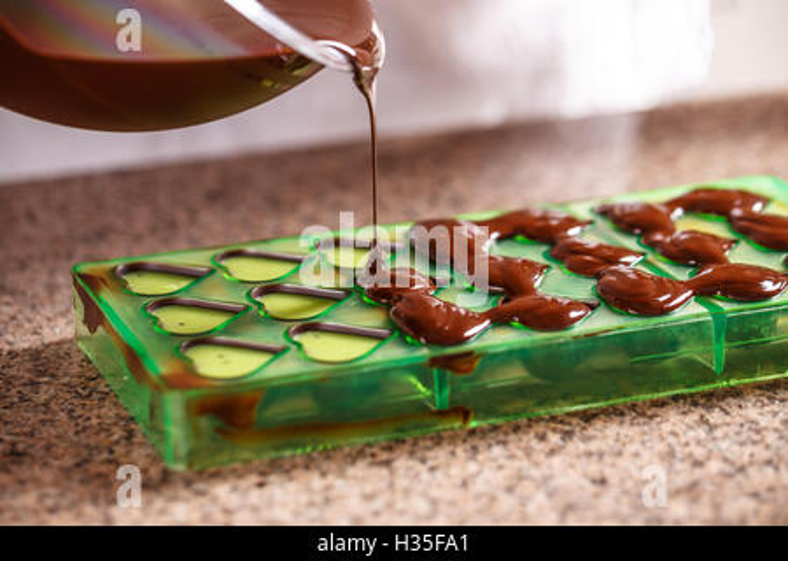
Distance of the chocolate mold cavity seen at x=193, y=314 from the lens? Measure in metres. 0.547
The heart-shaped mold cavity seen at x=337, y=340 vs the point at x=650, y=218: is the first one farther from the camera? no
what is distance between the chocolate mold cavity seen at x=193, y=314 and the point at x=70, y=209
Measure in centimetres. 19.4
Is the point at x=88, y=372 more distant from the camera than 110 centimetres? no
